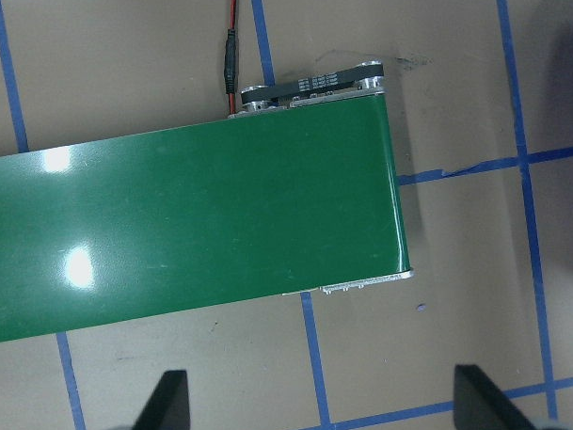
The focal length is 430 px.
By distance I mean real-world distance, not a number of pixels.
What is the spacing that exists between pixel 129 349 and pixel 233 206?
0.19 m

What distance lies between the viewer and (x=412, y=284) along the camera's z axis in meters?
0.44

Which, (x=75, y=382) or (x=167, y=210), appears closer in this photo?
(x=167, y=210)

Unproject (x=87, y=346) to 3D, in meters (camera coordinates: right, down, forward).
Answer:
(-0.198, 0.131, 0.432)

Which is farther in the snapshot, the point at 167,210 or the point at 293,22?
the point at 293,22

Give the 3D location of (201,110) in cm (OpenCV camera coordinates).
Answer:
(-8.2, -10.1, 41.9)

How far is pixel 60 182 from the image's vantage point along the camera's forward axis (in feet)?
1.17

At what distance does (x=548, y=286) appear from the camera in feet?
1.46

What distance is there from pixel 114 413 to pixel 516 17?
0.56 metres

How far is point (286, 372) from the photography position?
44.2 centimetres

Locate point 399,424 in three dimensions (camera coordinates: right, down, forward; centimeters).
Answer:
(11.7, 21.8, 45.1)

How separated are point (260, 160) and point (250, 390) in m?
0.24

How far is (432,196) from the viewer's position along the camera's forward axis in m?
0.43

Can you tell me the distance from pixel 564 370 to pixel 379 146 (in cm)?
32.1

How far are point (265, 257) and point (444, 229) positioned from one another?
192mm

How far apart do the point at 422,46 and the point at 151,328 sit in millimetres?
385

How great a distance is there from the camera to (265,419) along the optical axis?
445 millimetres

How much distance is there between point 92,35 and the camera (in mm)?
410

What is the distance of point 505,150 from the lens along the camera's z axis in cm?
43.3

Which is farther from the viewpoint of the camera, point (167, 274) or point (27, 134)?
point (27, 134)

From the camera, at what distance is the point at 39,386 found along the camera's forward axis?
1.425 feet
